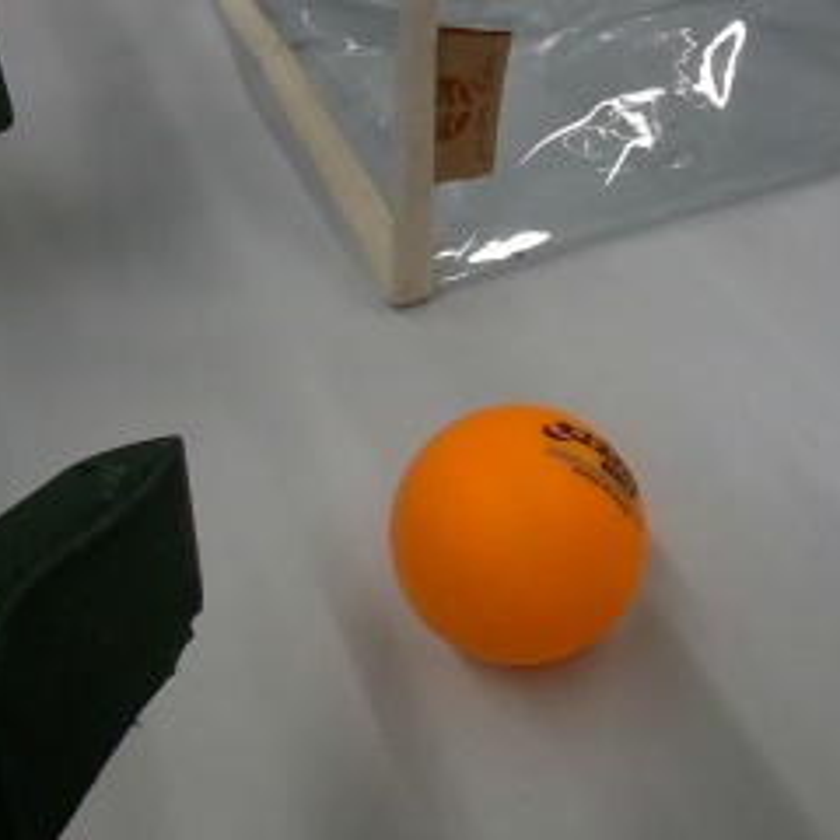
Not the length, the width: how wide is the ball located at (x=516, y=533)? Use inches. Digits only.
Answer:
1.5
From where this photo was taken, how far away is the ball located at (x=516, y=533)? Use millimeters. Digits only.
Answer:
102
